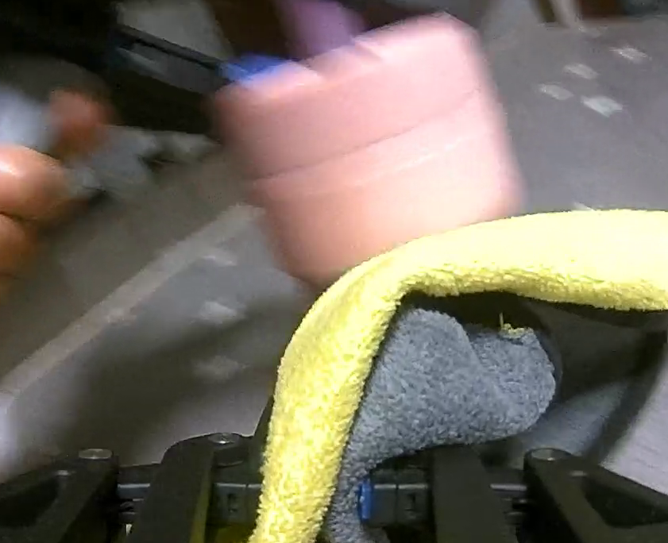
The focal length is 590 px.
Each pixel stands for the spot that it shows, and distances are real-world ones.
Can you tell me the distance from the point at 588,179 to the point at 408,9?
22.4 cm

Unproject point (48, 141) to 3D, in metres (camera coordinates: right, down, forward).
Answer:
(-0.079, -0.036, 0.148)

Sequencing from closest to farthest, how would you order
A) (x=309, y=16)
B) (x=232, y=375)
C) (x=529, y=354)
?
(x=529, y=354) < (x=309, y=16) < (x=232, y=375)

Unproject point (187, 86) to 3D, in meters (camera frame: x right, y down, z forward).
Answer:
(-0.051, -0.065, 0.195)

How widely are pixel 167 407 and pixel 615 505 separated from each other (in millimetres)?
276

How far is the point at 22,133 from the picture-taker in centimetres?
14.3

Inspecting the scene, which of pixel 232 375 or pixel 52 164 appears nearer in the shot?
pixel 52 164

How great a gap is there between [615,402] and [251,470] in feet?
0.487

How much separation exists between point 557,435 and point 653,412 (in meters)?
0.035

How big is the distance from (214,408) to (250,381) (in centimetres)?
2.3

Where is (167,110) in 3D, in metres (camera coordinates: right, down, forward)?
(-0.061, -0.059, 0.207)

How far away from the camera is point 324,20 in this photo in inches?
5.66

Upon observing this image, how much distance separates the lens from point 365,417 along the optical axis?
0.314 feet

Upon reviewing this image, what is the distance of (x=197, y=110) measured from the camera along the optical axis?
20.6 cm

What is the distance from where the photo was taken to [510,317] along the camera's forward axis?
11.7 cm

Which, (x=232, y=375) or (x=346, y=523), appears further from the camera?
(x=232, y=375)

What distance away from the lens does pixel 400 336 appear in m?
0.101

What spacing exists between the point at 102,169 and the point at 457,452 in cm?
464.2

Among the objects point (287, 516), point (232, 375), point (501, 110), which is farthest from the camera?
point (501, 110)

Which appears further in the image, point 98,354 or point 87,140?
point 98,354

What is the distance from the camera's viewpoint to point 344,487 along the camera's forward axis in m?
0.096

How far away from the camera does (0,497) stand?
0.234ft

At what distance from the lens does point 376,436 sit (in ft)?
0.314
